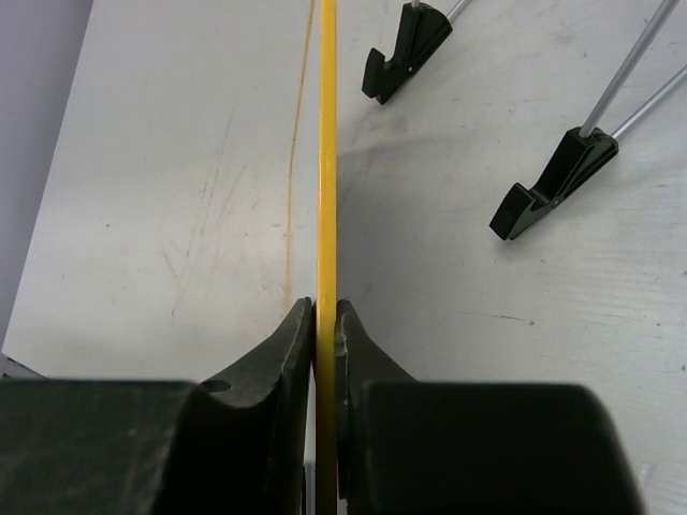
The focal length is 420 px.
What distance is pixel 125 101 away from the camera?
58.0 centimetres

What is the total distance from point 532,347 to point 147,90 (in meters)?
0.55

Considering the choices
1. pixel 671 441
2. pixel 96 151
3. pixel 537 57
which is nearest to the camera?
pixel 671 441

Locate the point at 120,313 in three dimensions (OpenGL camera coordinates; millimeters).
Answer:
(-254, -57, -475)

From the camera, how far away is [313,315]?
137 mm

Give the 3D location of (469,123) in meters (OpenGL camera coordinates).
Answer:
(0.082, 0.092, -0.274)

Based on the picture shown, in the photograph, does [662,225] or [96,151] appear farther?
[96,151]

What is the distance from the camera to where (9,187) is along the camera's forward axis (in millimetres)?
690

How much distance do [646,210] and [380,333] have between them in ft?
0.54

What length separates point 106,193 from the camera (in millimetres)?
555

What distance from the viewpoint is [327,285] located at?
0.408 ft

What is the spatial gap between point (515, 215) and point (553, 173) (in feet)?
0.09

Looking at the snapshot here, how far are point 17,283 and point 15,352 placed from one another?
0.14 meters

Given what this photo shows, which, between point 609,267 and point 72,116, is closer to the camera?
point 609,267

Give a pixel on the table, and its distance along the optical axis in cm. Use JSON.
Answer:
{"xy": [161, 215], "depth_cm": 46.6}

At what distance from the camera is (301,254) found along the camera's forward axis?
335 millimetres

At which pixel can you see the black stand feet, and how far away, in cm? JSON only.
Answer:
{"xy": [553, 177], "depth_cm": 21.4}

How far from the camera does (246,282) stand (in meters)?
0.36

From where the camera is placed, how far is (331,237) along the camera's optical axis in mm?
128
